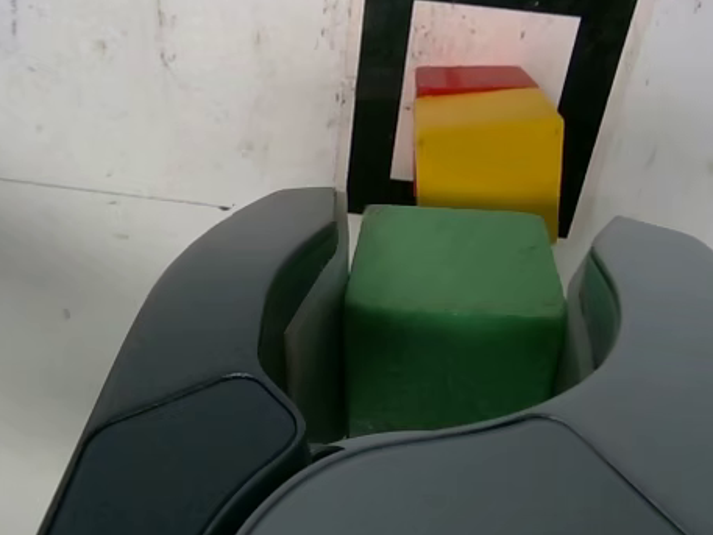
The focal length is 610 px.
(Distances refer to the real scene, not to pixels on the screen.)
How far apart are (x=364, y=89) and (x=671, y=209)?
138 millimetres

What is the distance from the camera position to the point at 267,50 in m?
0.24

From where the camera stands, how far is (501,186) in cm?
16.5

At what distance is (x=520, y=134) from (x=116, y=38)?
167mm

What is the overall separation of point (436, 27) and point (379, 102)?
0.114 feet

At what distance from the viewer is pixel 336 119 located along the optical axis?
0.25 metres

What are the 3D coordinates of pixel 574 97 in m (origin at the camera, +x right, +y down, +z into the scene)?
(0.085, -0.066, 0.241)

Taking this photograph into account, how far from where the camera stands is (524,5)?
22.6 cm

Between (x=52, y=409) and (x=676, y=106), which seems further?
(x=52, y=409)

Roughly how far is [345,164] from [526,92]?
0.286ft

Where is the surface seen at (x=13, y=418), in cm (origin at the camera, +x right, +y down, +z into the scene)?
(-19.6, 8.6, 33.6)

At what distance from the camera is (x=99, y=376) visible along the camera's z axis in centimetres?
31.7

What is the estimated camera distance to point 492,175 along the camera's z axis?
0.17 meters

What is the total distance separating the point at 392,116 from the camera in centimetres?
24.7

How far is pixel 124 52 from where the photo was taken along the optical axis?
0.787 feet

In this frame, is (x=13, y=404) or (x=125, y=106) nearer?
(x=125, y=106)

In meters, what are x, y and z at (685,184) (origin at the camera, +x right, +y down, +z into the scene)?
(0.134, -0.034, 0.254)

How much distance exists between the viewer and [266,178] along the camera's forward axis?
0.26m

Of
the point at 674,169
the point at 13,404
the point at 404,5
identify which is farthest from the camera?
the point at 13,404

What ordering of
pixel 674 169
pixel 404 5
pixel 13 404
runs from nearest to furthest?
1. pixel 404 5
2. pixel 674 169
3. pixel 13 404

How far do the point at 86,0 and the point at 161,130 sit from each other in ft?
0.18

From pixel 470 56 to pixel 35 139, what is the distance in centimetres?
18.7

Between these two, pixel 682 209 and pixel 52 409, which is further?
pixel 52 409
